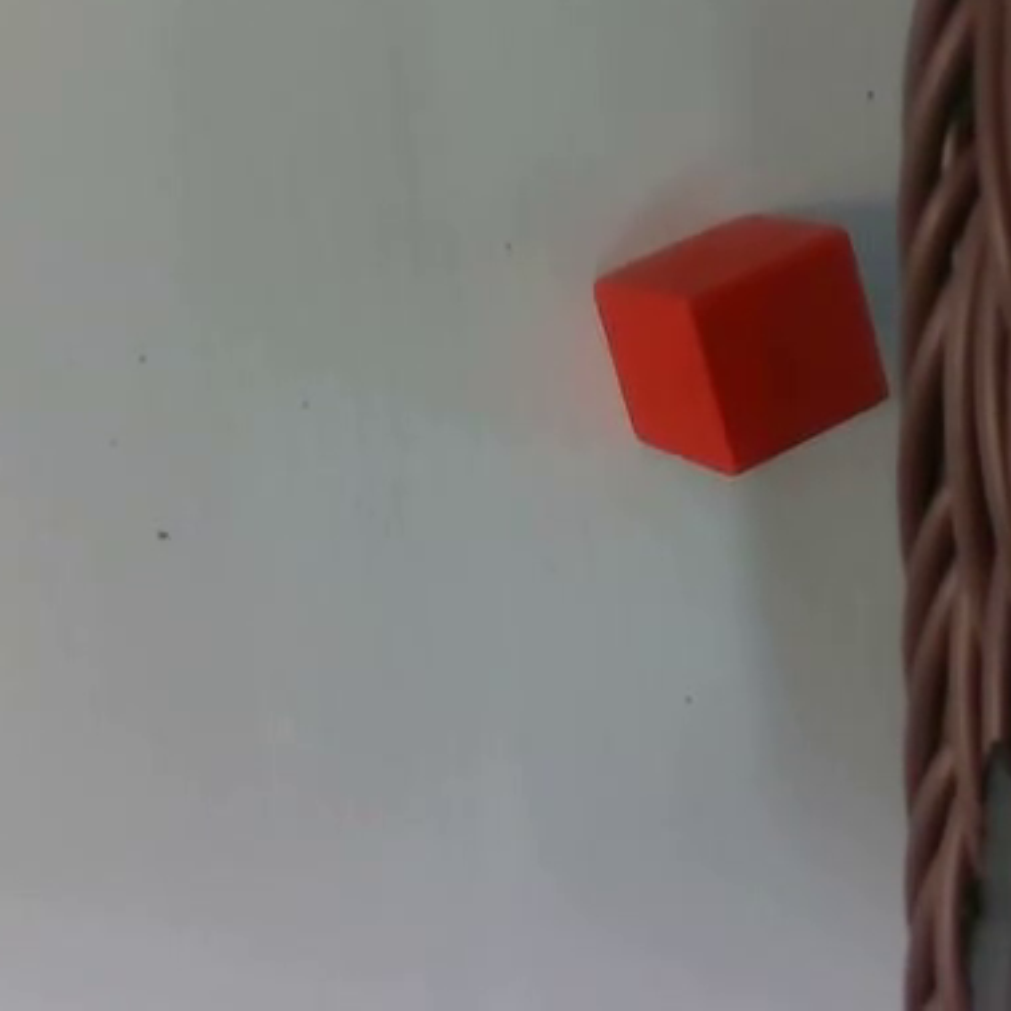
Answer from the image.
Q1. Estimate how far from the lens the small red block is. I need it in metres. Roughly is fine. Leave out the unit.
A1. 0.24

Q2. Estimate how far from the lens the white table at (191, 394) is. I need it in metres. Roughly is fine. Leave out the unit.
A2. 0.23

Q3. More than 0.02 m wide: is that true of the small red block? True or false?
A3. true

